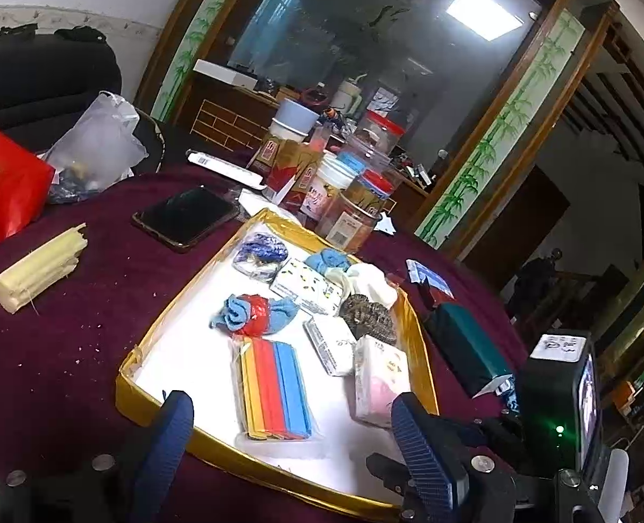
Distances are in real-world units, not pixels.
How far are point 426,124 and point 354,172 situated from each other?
1.032 meters

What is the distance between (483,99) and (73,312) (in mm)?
1646

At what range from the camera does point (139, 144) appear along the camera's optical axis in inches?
31.82

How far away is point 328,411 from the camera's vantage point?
0.805ft

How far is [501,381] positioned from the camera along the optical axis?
1.404 ft

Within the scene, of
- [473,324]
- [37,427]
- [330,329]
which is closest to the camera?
[37,427]

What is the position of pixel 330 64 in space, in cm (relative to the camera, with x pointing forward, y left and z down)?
(136.5, -5.8, -93.4)

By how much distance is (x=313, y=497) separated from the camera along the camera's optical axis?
16.5 cm

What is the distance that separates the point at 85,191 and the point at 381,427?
0.944 meters

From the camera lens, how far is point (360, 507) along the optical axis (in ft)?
0.543

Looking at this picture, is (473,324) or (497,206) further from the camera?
(497,206)

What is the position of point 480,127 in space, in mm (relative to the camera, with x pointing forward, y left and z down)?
(1240, -689, -597)

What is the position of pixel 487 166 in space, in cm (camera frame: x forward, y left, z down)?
(142.1, -80.1, -48.0)

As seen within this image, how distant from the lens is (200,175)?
477 millimetres

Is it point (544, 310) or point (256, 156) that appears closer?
point (256, 156)

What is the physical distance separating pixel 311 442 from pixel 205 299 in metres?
0.148

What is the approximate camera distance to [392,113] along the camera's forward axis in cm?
140.0

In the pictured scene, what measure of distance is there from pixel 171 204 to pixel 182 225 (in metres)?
0.044

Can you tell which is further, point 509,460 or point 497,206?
point 497,206

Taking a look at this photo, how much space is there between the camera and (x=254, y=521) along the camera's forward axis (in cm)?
14.4

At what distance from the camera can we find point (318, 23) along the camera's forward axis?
128.0 cm

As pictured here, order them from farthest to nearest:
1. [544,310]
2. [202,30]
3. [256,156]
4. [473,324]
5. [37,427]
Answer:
[544,310]
[202,30]
[256,156]
[473,324]
[37,427]

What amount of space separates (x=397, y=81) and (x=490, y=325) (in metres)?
1.152
